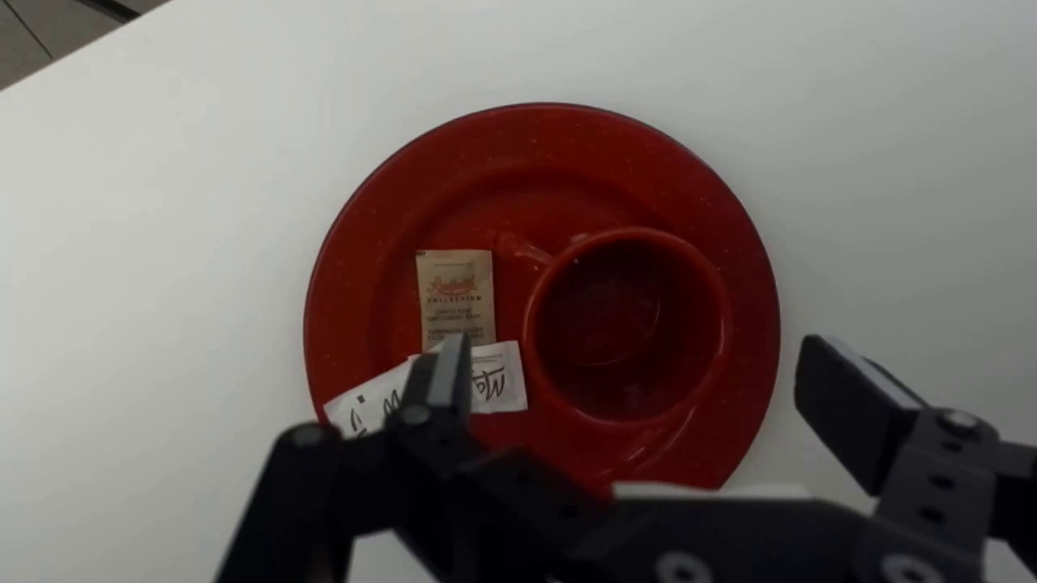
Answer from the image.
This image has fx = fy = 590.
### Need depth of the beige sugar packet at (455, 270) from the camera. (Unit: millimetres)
It's 335 mm away.

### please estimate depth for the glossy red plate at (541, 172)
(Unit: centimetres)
I'd estimate 32.1 cm.

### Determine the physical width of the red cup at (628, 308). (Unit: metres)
Close to 0.096 m.

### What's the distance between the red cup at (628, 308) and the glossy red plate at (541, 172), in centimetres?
About 9.2 cm, straight-line.

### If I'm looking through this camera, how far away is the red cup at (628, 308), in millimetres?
The camera is 340 mm from the red cup at (628, 308).

